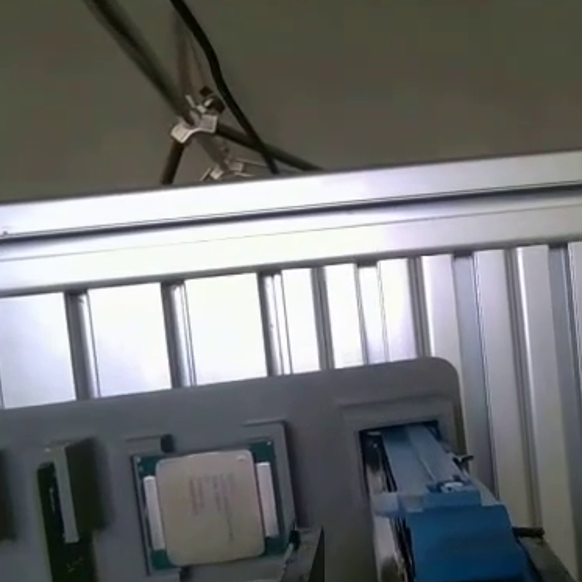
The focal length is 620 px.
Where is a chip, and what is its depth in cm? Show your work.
Pixel: (211, 504)
Opposite edges: (199, 452), (212, 564)
Apparent size = √((212 − 199)² + (564 − 452)²) = 113 px
Real size ≈ 4.3 cm
Depth = focal length × real size / apparent size = 620 × 4.3 / 113 = 23.6 cm
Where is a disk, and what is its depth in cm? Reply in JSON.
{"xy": [454, 550], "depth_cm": 11.9}
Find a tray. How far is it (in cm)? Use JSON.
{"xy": [337, 404], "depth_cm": 24.7}
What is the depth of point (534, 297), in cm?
25.8
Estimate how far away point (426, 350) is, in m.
0.256
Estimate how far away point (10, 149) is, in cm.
102.3
